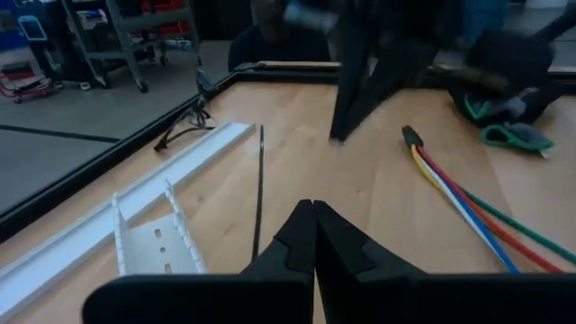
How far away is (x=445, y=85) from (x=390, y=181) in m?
0.317

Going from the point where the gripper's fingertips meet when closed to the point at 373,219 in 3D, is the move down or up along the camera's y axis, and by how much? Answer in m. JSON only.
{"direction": "down", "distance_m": 0.034}

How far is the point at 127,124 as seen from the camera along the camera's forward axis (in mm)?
2367

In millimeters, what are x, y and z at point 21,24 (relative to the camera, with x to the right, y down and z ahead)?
(-2630, -1367, 2831)

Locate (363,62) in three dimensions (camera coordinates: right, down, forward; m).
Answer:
(0.049, -0.069, 0.196)

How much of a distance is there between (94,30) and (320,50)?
3208mm

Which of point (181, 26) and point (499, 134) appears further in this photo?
point (181, 26)

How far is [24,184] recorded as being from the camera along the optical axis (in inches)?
67.71

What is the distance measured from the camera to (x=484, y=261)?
0.765 ft

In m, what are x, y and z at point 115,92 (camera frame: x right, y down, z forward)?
(-1.864, -0.772, 3.092)

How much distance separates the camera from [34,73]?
3088 mm

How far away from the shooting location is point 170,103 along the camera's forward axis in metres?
2.699

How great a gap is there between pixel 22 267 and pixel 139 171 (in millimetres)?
158

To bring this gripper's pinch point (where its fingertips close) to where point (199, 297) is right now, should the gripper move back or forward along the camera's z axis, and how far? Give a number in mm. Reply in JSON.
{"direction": "back", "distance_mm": 74}

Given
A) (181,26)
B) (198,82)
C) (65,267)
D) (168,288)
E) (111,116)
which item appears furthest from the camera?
(181,26)

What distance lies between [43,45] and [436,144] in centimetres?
395.0

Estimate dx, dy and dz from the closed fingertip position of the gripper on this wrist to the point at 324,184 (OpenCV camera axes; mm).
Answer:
(30, 3, 226)

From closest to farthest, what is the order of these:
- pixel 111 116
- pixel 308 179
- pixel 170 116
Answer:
pixel 308 179
pixel 170 116
pixel 111 116

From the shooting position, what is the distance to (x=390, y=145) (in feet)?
1.305

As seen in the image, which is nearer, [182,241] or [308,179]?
[182,241]

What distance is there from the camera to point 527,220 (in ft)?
0.873

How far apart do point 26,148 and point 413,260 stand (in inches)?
108.74

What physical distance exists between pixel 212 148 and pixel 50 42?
3626 mm

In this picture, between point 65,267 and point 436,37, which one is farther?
point 65,267

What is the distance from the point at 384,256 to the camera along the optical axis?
0.066 metres

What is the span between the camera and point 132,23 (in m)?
2.979

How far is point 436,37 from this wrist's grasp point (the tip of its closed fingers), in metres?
0.152
